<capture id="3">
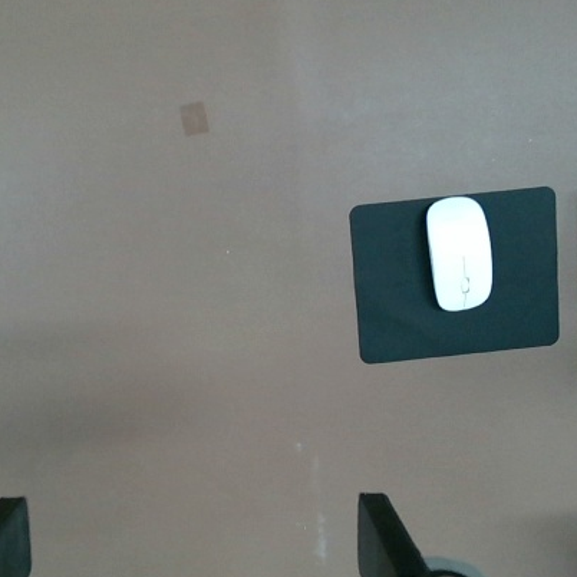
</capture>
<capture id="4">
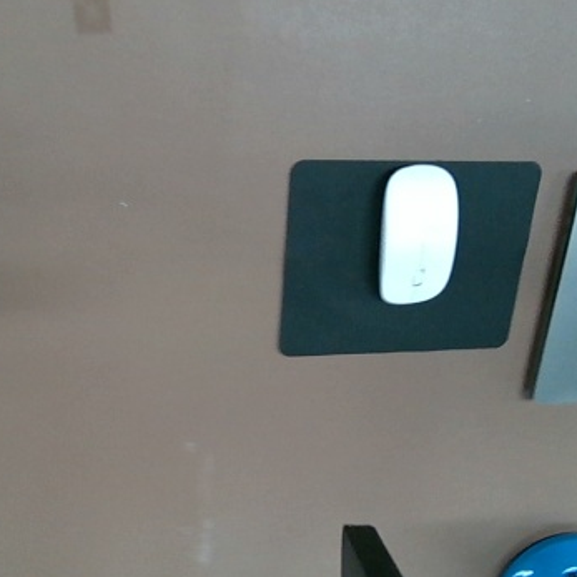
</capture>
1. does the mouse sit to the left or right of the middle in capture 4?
right
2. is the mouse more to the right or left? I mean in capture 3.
right
